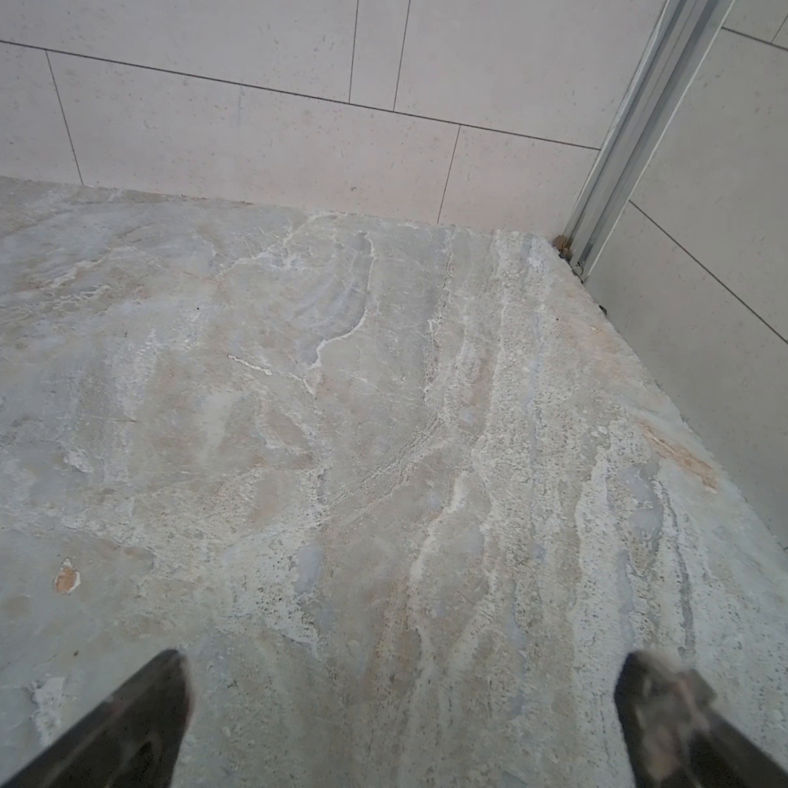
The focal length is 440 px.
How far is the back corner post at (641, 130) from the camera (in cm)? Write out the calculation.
Actual span: about 4.1 cm
Edges: (617, 118), (659, 140)
Span in pixels = sqrt((659 - 617)^2 + (140 - 118)^2) = 47 px
Distance = focal length * actual span / span in pixels = 440 * 4.1 / 47 = 38.4 cm
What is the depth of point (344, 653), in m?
0.165
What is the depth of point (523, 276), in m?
0.383
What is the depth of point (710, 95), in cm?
34.5
